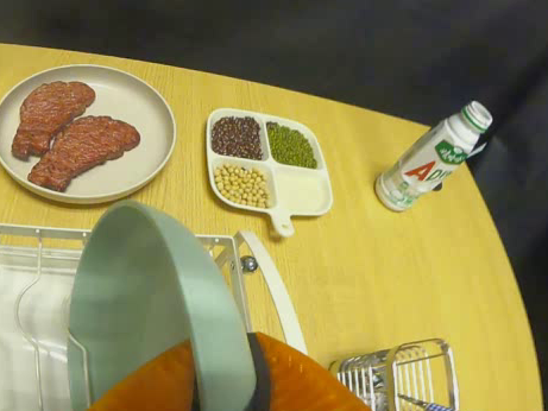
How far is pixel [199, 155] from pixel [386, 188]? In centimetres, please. 26.0 cm
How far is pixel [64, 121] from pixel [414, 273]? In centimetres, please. 48.3 cm
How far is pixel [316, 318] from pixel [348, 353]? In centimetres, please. 5.6 cm
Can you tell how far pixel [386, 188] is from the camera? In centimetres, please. 52.7 cm
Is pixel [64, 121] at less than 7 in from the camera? no
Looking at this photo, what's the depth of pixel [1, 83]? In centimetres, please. 39.1 cm
